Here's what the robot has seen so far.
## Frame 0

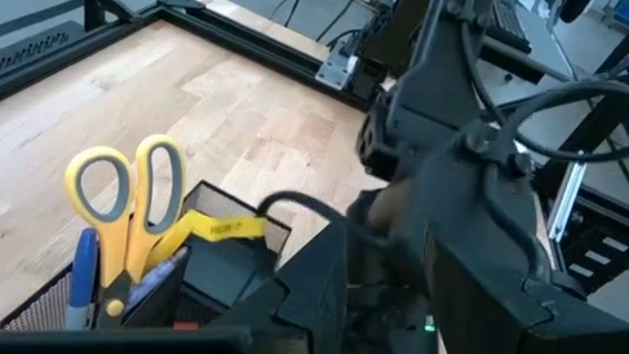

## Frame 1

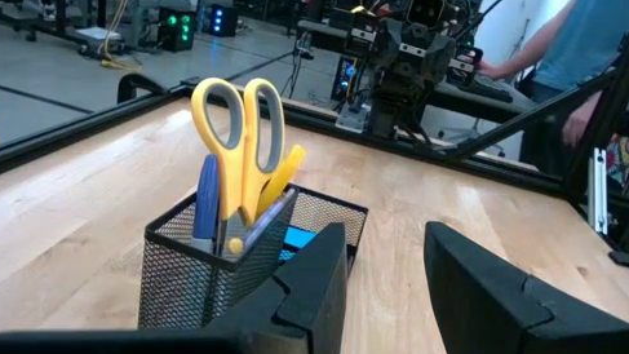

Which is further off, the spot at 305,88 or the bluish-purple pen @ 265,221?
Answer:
The spot at 305,88 is further.
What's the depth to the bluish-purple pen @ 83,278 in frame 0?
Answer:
About 266 millimeters from the camera.
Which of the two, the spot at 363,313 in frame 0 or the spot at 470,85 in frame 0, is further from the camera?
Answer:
My answer is the spot at 470,85 in frame 0.
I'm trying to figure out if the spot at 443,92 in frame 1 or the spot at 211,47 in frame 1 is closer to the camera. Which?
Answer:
Closer: the spot at 443,92 in frame 1
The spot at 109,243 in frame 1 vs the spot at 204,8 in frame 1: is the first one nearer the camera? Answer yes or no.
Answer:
Yes.
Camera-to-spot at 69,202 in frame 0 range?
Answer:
The depth is 413 millimeters.
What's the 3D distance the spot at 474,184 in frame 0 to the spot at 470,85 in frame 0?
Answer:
Approximately 121 millimeters.
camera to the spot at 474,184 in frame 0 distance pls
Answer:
The camera is 179 millimeters from the spot at 474,184 in frame 0.
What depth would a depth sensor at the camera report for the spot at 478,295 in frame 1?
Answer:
Somewhere near 71 millimeters.
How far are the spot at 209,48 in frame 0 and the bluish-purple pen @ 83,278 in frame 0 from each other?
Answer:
505 millimeters or so.
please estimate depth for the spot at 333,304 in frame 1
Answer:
That's 80 millimeters.
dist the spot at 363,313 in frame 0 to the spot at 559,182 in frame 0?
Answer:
614 millimeters
